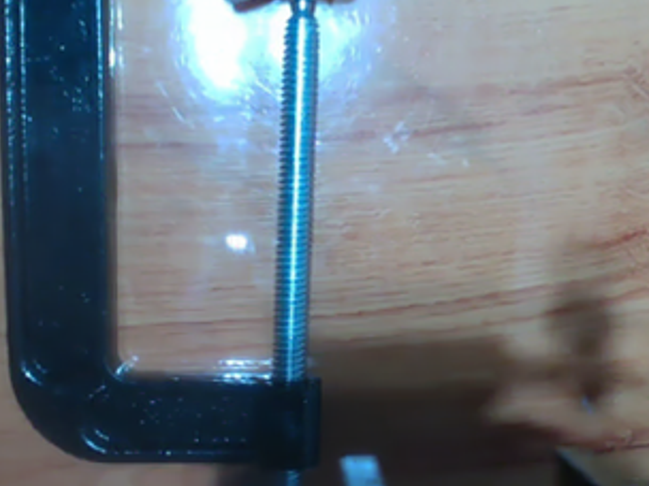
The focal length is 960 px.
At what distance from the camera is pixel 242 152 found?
1.386 ft

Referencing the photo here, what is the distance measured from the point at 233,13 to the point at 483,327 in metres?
0.18

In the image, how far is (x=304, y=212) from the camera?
0.41 m

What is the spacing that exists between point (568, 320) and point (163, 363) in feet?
0.60

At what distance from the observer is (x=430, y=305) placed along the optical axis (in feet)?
1.42

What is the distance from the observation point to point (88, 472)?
0.43 meters

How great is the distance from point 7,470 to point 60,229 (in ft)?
0.37

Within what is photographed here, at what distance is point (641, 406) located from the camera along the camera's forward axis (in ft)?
1.44

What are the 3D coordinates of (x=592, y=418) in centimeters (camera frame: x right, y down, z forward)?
(12.1, 7.9, 43.8)

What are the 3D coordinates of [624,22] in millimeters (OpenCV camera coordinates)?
(129, -95, 423)

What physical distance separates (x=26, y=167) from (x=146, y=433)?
126mm

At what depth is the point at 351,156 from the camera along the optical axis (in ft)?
1.39

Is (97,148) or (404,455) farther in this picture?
(404,455)

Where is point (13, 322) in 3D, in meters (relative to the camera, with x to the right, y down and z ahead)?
(-0.134, 0.035, 0.413)

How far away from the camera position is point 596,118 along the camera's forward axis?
426 mm

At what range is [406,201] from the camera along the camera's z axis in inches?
16.80

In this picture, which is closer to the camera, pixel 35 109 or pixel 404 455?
pixel 35 109

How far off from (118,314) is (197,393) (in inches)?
1.97

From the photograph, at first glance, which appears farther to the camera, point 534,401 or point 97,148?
point 534,401

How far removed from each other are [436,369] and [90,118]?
18.7cm

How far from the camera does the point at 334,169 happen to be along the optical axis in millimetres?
424
